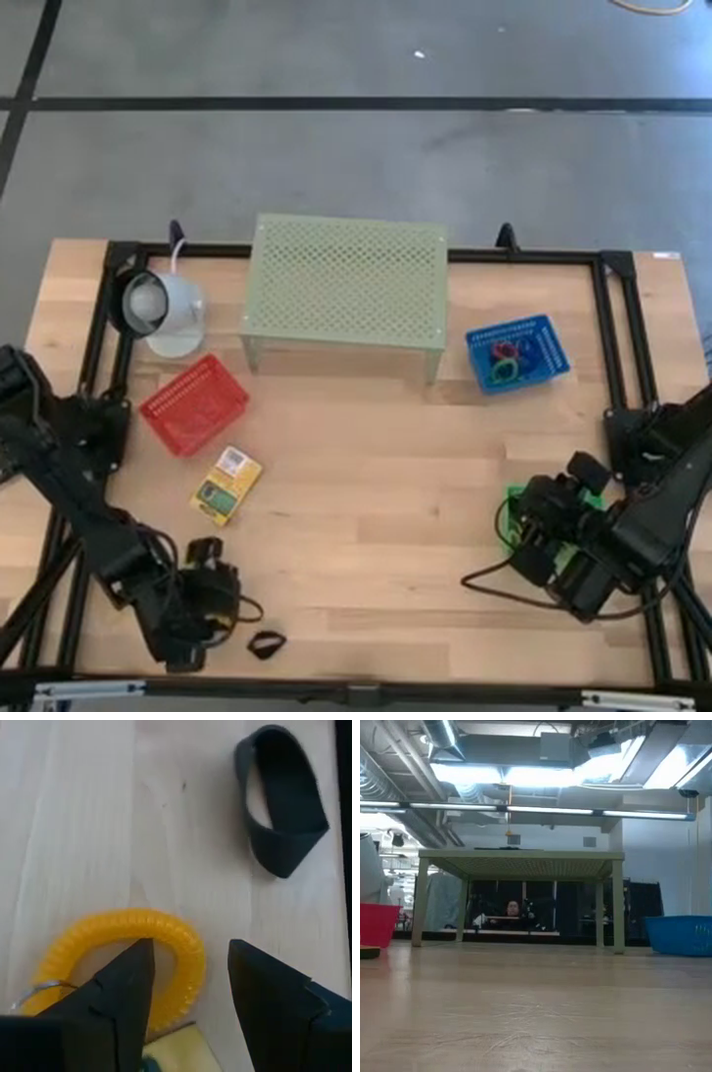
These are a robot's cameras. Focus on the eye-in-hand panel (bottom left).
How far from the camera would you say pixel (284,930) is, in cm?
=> ~11.1 centimetres
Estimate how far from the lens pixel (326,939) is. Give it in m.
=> ~0.116 metres
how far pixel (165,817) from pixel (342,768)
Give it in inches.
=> ~3.1 inches
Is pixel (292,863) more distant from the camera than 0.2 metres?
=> Nope
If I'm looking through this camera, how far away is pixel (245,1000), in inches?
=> ~3.5 inches
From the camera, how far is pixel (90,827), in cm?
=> ~9.6 centimetres
